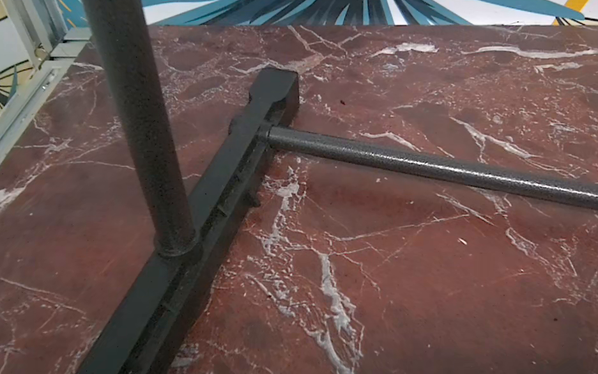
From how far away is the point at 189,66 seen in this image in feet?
1.155

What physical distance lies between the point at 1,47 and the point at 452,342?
1.444ft

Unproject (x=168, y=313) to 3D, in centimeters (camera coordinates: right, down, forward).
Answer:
(-5.5, 5.0, 17.9)

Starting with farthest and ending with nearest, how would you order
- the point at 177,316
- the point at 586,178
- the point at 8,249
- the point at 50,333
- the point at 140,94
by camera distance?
1. the point at 586,178
2. the point at 8,249
3. the point at 50,333
4. the point at 177,316
5. the point at 140,94

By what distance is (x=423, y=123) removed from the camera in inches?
11.74

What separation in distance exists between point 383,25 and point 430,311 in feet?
0.871

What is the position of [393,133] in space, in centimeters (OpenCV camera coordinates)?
(6.4, -3.3, 29.2)

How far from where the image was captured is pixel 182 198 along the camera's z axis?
176 millimetres

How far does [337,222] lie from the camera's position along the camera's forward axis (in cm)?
24.3

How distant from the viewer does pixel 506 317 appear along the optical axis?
20.4 centimetres

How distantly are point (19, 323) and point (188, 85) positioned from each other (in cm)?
19.4

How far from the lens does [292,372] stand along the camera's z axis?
0.618 ft

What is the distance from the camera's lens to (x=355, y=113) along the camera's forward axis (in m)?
0.308

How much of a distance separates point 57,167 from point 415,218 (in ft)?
0.746

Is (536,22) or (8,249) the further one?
(536,22)

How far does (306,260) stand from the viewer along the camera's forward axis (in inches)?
8.90

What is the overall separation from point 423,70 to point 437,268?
0.175 metres

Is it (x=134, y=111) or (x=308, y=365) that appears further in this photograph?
(x=308, y=365)

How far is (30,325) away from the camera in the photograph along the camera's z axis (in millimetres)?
204

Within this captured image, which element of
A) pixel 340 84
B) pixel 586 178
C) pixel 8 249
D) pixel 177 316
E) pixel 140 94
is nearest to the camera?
pixel 140 94

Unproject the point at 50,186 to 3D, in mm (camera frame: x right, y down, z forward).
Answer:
(-156, 0, 264)

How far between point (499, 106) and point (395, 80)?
77 mm

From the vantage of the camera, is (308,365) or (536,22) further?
(536,22)
